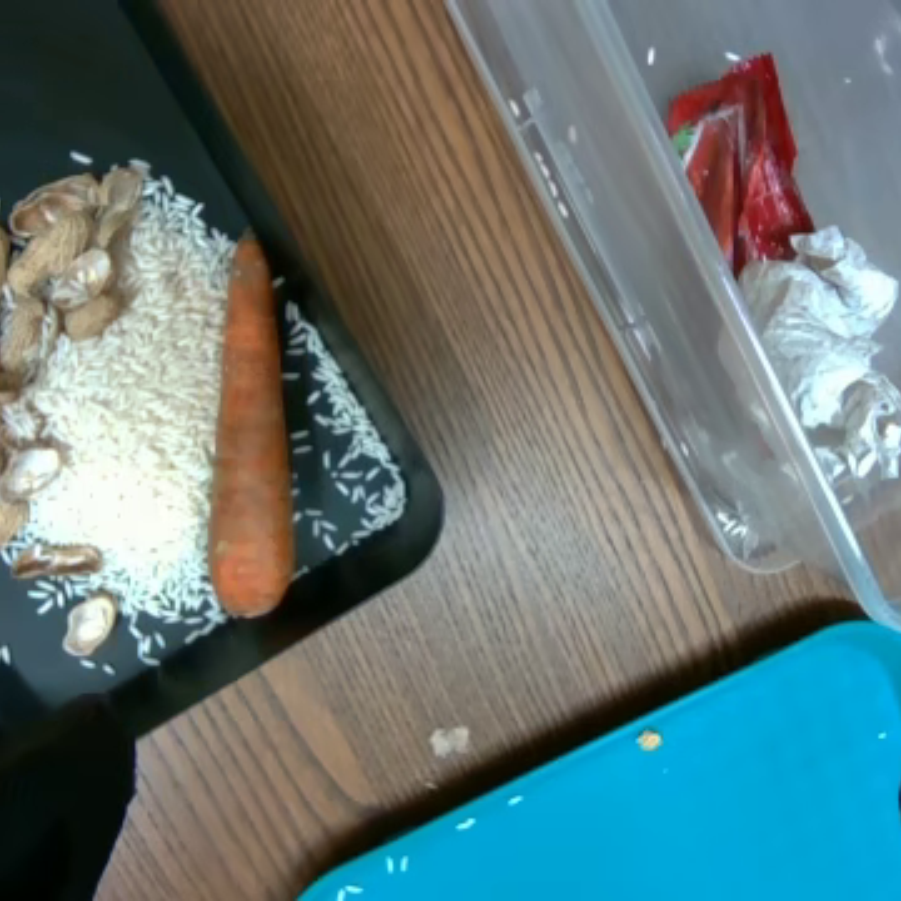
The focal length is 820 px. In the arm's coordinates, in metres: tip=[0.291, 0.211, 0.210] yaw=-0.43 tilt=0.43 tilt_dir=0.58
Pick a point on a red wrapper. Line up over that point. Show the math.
Red wrapper: pixel (732, 136)
Going straight down, the gripper lands at: (383, 491)
Error right in the image ≈ 0.122 m
Error up in the image ≈ 0.130 m
Image right, in the arm's axes = (cos(yaw), sin(yaw)) = (cos(-0.43), sin(-0.43)) = (0.909, -0.417)
Image up, in the arm's axes = (-sin(yaw), cos(yaw)) = (0.417, 0.909)
Move = error right · image right + error up · image up = 0.122 · (0.909, -0.417) + 0.130 · (0.417, 0.909) = (0.165, 0.067) m
New position = tip + move = (0.291, 0.211) + (0.165, 0.067) = (0.456, 0.278) m
Distance to move = √(0.165² + 0.067²) = 0.178 m
Lined up before moving (within 0.02 m)? 0.178 ≥ 0.02, so no
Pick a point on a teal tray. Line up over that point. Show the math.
Teal tray: pixel (749, 812)
Going straight down, the gripper lands at: (383, 491)
Error right in the image ≈ 0.157 m
Error up in the image ≈ -0.146 m
Image right, in the arm's axes = (cos(yaw), sin(yaw)) = (cos(-0.43), sin(-0.43)) = (0.909, -0.417)
Image up, in the arm's axes = (-sin(yaw), cos(yaw)) = (0.417, 0.909)
Move = error right · image right + error up · image up = 0.157 · (0.909, -0.417) + (-0.146) · (0.417, 0.909) = (0.082, -0.198) m
New position = tip + move = (0.291, 0.211) + (0.082, -0.198) = (0.373, 0.013) m
Distance to move = √(0.082² + (-0.198)²) = 0.214 m
Lined up before moving (within 0.02 m)? 0.214 ≥ 0.02, so no
